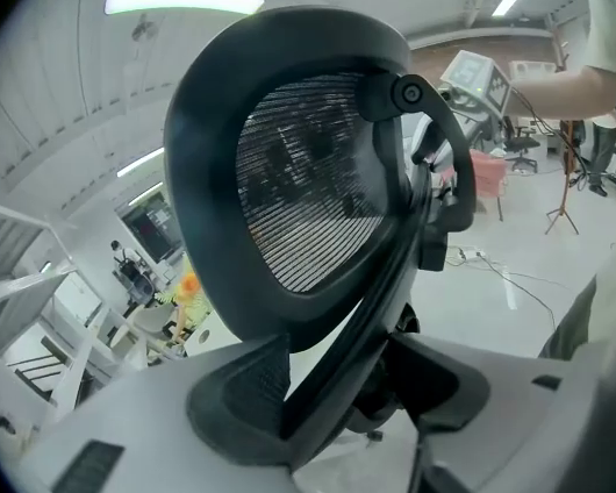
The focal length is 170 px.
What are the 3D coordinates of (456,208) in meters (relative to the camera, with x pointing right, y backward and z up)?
(0.212, -0.197, 0.057)

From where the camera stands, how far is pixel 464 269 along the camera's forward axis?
3.306 ft

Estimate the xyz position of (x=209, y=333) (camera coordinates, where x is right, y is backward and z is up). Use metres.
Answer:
(-0.383, -0.601, -0.325)

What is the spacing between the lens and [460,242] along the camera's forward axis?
1218 mm

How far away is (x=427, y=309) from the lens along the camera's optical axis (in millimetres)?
920

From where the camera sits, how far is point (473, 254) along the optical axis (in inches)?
41.69

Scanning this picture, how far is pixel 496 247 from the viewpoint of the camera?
98.7 cm

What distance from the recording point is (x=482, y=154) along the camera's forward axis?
3.872 ft

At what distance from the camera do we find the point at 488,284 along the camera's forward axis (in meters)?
0.820

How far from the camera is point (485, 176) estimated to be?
42.07 inches

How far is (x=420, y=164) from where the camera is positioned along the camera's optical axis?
0.251 meters

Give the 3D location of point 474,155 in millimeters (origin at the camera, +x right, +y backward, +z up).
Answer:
(1757, -1261, 1022)
